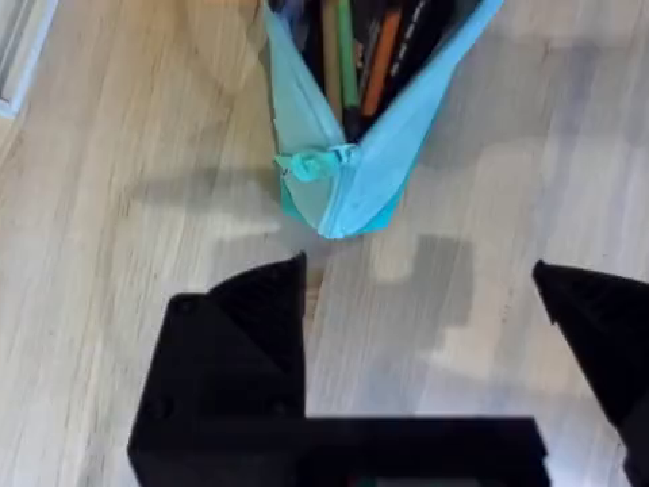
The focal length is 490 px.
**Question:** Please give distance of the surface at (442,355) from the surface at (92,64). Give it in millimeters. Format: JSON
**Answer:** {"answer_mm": 328}

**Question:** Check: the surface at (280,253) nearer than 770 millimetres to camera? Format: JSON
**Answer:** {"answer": true}

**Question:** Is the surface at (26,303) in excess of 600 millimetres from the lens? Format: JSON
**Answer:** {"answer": false}

